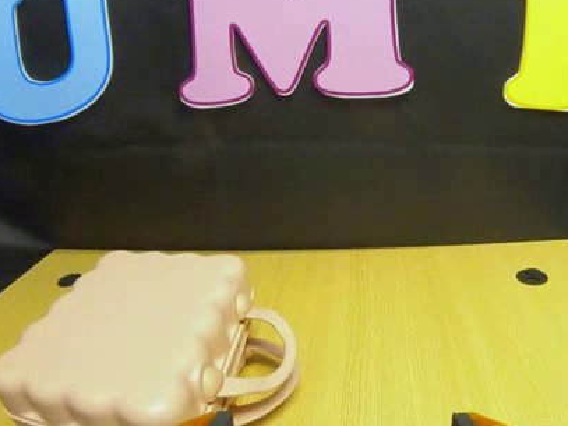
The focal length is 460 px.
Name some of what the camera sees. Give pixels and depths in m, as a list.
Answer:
- light wooden desk (412, 382): 0.493 m

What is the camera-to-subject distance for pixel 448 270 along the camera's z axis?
2.418 ft

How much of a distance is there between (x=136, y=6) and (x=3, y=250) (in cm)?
64.3

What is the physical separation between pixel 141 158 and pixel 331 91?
13.67 inches

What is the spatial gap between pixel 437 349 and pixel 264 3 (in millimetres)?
613

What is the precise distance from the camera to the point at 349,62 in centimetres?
64.4

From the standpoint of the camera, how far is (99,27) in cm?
61.9

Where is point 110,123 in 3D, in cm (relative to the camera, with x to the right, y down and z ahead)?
(-29.8, -17.3, 71.5)

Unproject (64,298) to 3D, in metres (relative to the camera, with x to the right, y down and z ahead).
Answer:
(-0.269, 0.114, 0.490)

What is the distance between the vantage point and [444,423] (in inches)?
16.44

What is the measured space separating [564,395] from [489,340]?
0.149 m

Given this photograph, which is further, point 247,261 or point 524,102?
point 247,261

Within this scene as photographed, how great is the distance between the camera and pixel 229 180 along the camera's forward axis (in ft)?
2.524

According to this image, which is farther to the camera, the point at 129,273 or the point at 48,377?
the point at 129,273

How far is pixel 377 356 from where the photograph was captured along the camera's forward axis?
548 millimetres

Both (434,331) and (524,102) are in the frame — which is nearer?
(434,331)

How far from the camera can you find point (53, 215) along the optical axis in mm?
833

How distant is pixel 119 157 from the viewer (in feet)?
2.462
